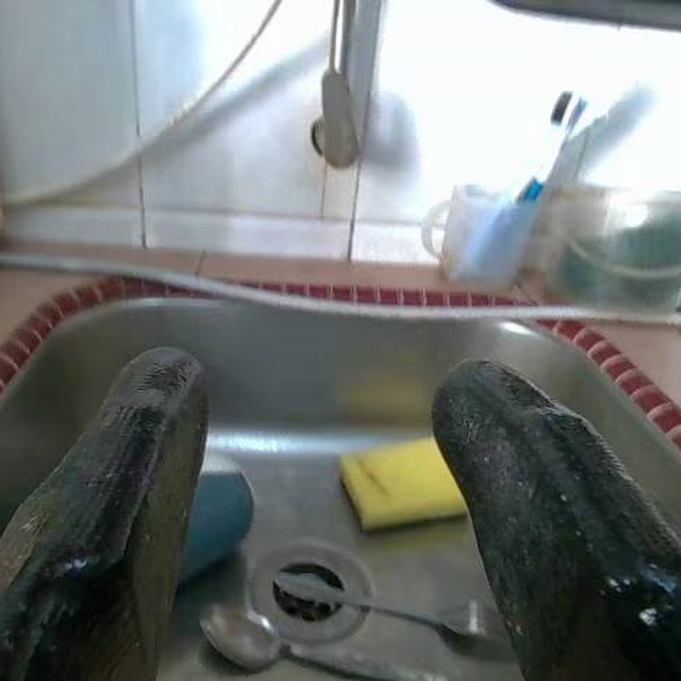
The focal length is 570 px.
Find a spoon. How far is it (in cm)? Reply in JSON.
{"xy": [253, 643], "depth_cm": 34.7}
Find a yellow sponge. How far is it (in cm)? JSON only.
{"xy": [400, 484], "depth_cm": 45.6}
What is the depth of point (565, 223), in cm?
42.5
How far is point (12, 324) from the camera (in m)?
0.375
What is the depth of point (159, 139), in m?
0.473
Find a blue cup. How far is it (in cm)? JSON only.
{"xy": [216, 518], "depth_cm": 37.3}
